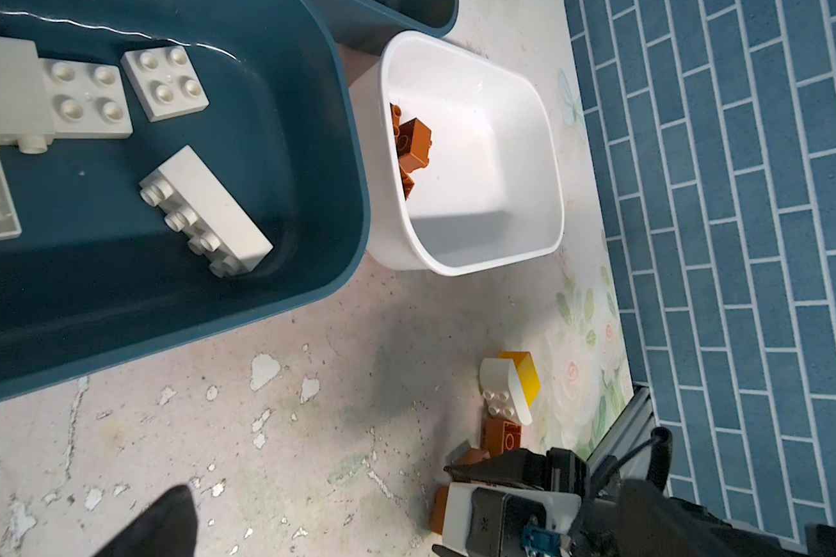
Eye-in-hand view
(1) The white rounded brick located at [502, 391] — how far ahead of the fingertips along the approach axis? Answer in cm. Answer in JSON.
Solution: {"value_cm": 24.0}
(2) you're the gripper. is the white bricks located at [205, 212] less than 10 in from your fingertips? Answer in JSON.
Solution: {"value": true}
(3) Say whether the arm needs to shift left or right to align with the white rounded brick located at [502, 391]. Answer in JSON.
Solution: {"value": "right"}
